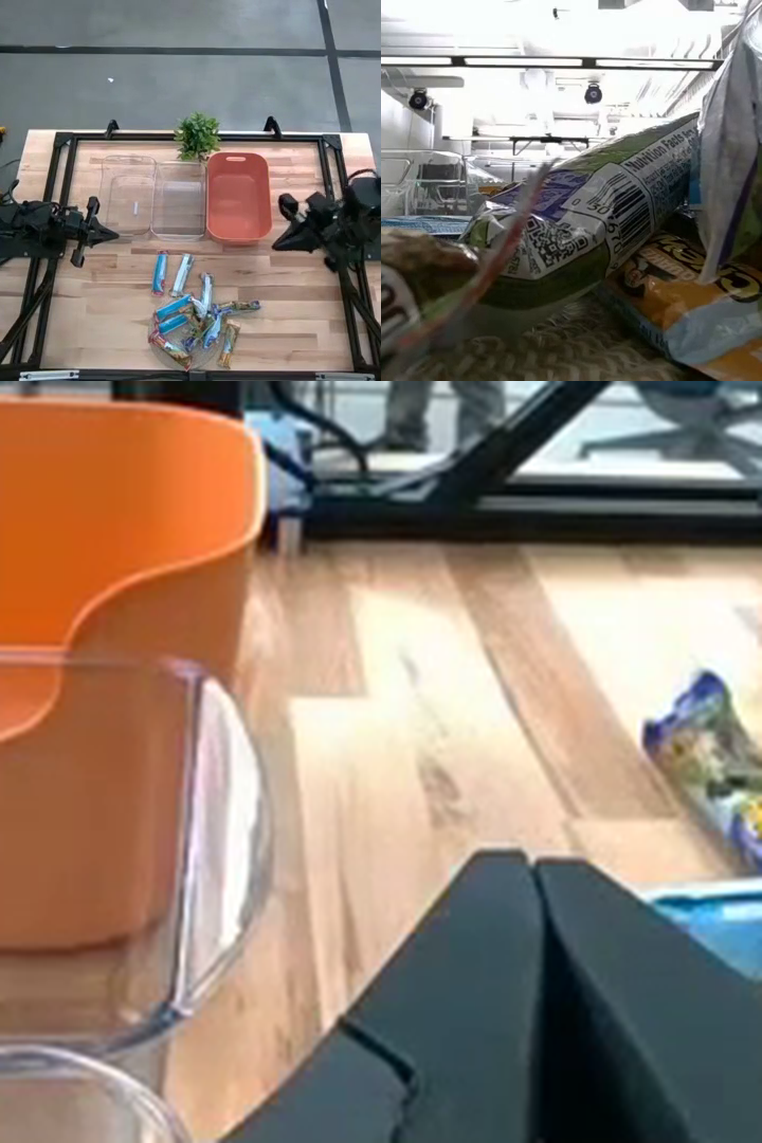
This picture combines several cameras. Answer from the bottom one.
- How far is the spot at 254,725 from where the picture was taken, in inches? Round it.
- ~21in
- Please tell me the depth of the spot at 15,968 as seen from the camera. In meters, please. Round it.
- ~0.40m
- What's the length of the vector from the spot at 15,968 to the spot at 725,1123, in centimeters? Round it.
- ~36cm
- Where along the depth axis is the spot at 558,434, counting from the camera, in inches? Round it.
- ~30in
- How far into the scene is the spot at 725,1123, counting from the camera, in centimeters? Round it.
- ~6cm
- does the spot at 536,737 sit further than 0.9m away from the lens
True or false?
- False
